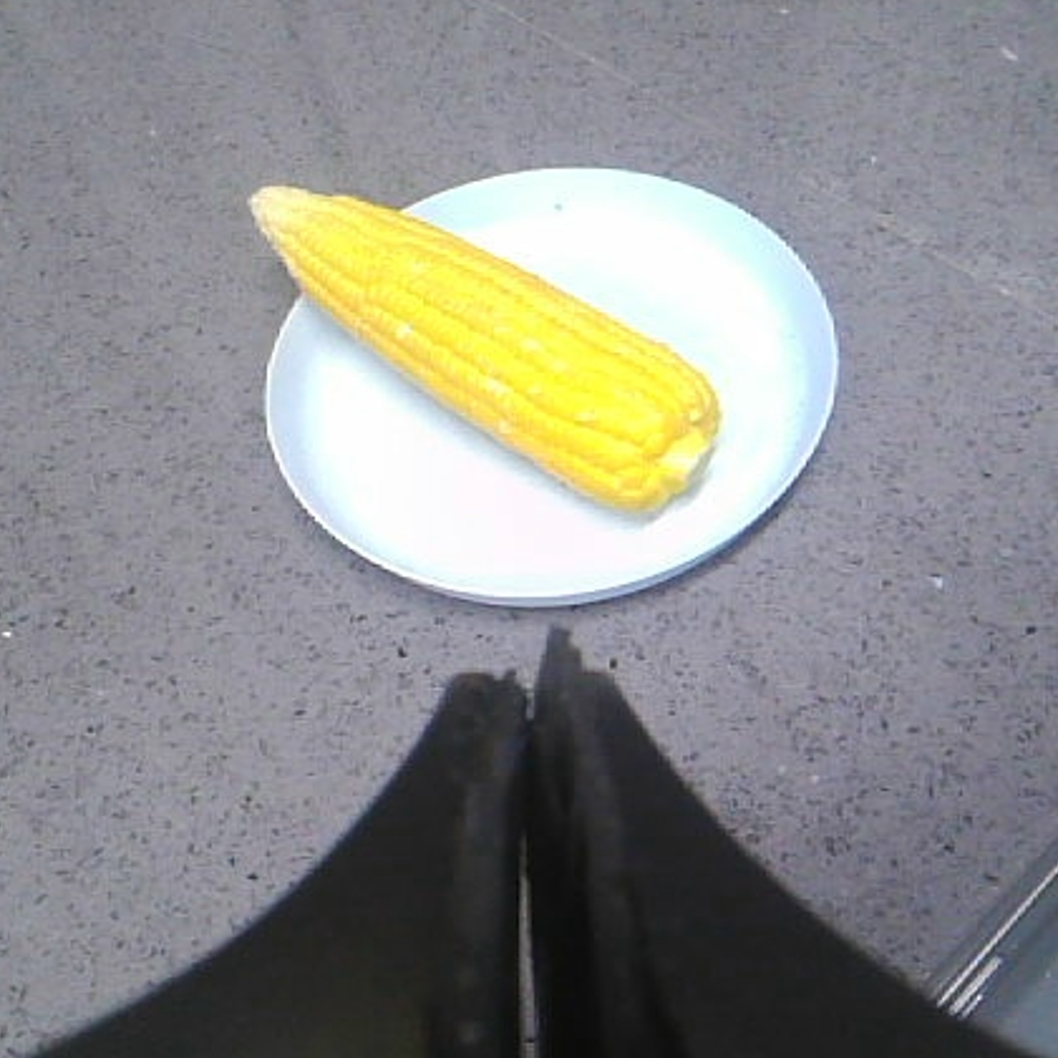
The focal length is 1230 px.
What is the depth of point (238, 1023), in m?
0.062
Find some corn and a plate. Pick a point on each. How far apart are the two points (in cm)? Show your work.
Corn: pixel (560, 381), depth: about 35.9 cm
Plate: pixel (396, 477), depth: about 39.3 cm
Gap across the image: about 5.9 cm
Depth gap = 39.3 - 35.9 = 3.4 cm
Total distance = sqrt(gap across the image^2 + depth gap^2) = sqrt(5.9^2 + 3.4^2) = 6.8 cm
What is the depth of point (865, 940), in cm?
29.7
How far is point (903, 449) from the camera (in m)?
0.385
